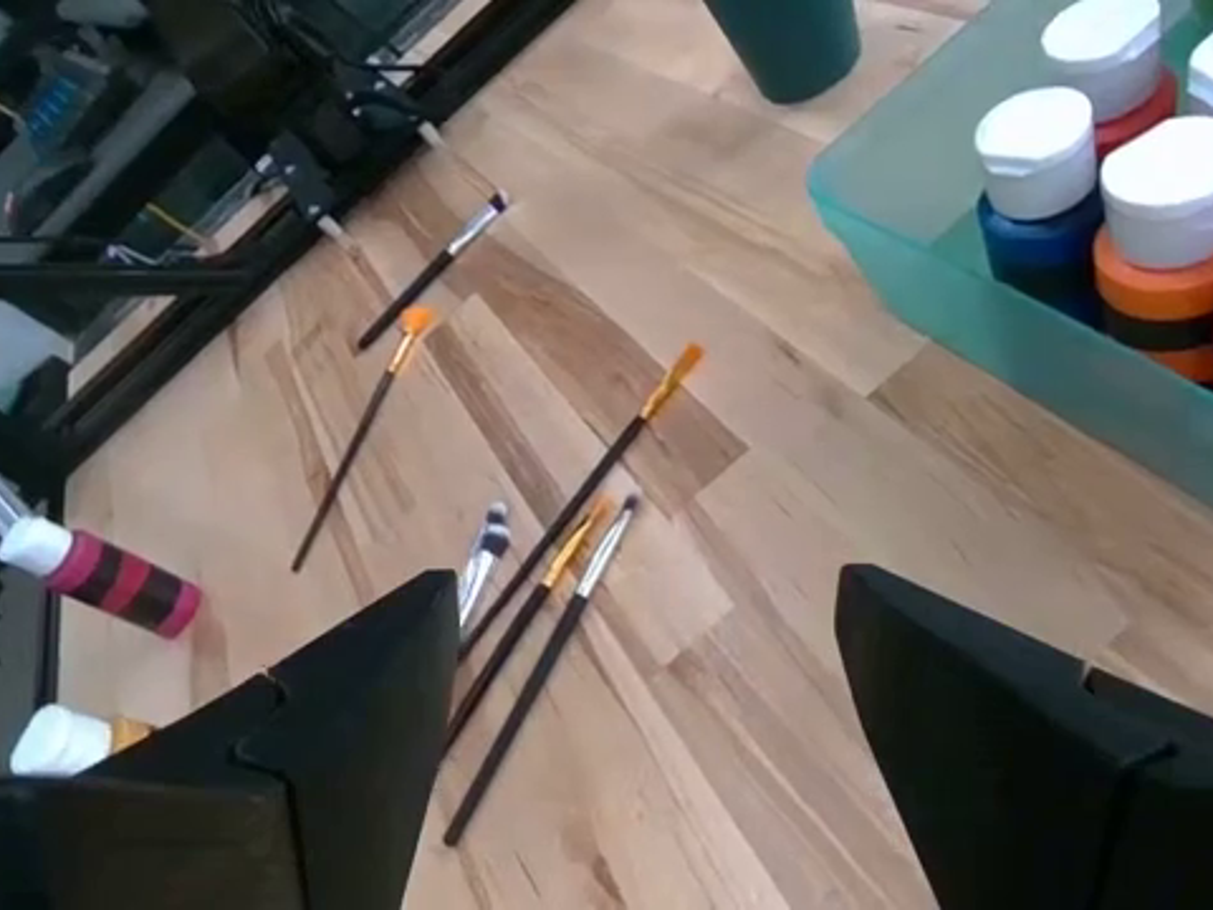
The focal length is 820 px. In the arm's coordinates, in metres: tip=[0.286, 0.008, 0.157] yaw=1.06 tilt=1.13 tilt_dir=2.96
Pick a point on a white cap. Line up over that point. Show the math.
White cap: pixel (1037, 130)
Spot straight below the gripper: (973, 843)
Error right in the picture ≈ 0.077 m
Error up in the picture ≈ 0.136 m
Picture right, in the arm's axes = (cos(yaw), sin(yaw)) = (cos(1.06), sin(1.06)) = (0.489, 0.872)
Picture up, in the arm's axes = (-sin(yaw), cos(yaw)) = (-0.872, 0.489)
Move = error right × picture right + error up × picture up = 0.077 × (0.489, 0.872) + 0.136 × (-0.872, 0.489) = (-0.081, 0.134) m
Target = tip + move = (0.286, 0.008) + (-0.081, 0.134) = (0.205, 0.142) m
Length of the move = √((-0.081)² + 0.134²) = 0.157 m
Lined up before moving (within 0.02 m)? 0.157 ≥ 0.02, so no
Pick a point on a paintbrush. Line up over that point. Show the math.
Paintbrush: pixel (413, 324)
Spot straight below the gripper: (973, 843)
Error right in the picture ≈ -0.242 m
Error up in the picture ≈ 0.325 m
Picture right, in the arm's axes = (cos(yaw), sin(yaw)) = (cos(1.06), sin(1.06)) = (0.489, 0.872)
Picture up, in the arm's axes = (-sin(yaw), cos(yaw)) = (-0.872, 0.489)
Move = error right × picture right + error up × picture up = -0.242 × (0.489, 0.872) + 0.325 × (-0.872, 0.489) = (-0.402, -0.052) m
Target = tip + move = (0.286, 0.008) + (-0.402, -0.052) = (-0.116, -0.044) m
Length of the move = √((-0.402)² + (-0.052)²) = 0.405 m
Lined up before moving (within 0.02 m)? 0.405 ≥ 0.02, so no
